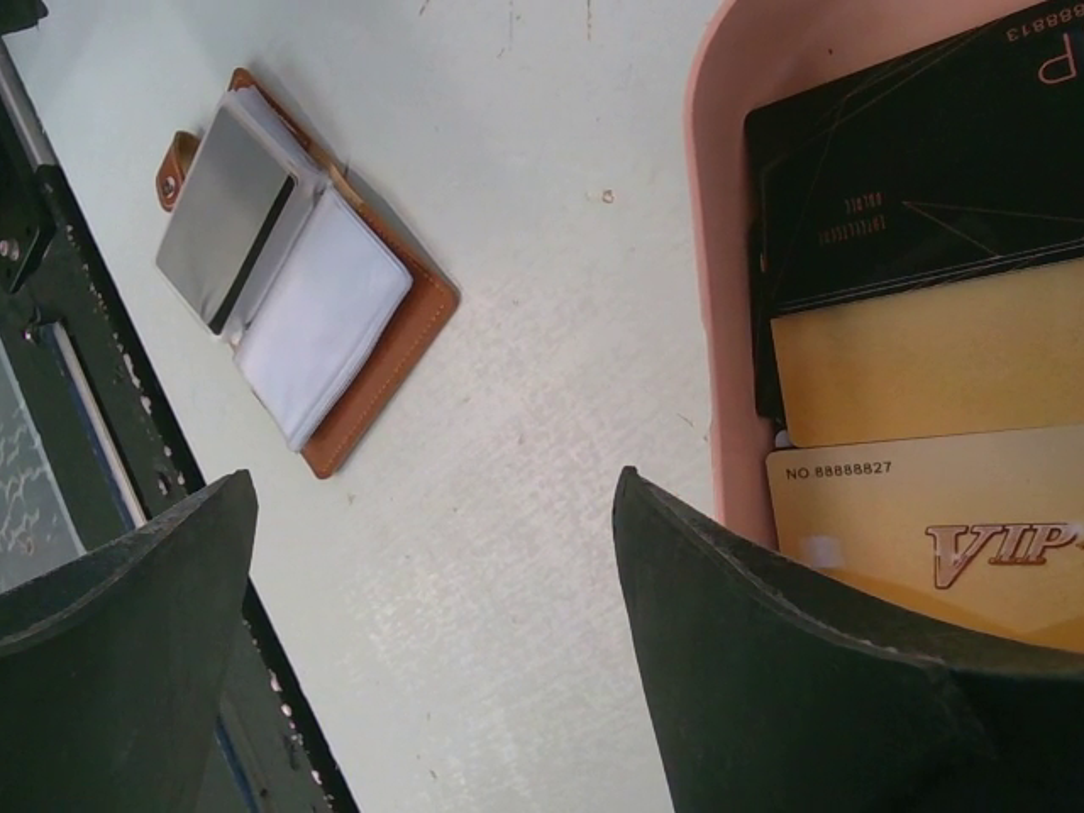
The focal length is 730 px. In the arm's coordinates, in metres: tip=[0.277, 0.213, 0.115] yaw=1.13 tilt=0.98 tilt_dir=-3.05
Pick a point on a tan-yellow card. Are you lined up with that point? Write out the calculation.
Tan-yellow card: pixel (1010, 351)
Going straight down, the gripper lands at: (633, 436)
Offset right in the image: about 0.095 m
Offset up in the image: about 0.028 m
Image right, in the arm's axes = (cos(yaw), sin(yaw)) = (cos(1.13), sin(1.13)) = (0.427, 0.904)
Image up, in the arm's axes = (-sin(yaw), cos(yaw)) = (-0.904, 0.427)
Move = offset right * image right + offset up * image up = 0.095 * (0.427, 0.904) + 0.028 * (-0.904, 0.427) = (0.015, 0.098) m
Target = tip + move = (0.277, 0.213) + (0.015, 0.098) = (0.292, 0.311) m
Distance to move = sqrt(0.015^2 + 0.098^2) = 0.099 m
Lined up (within 0.02 m)? 0.099 >= 0.02, so no
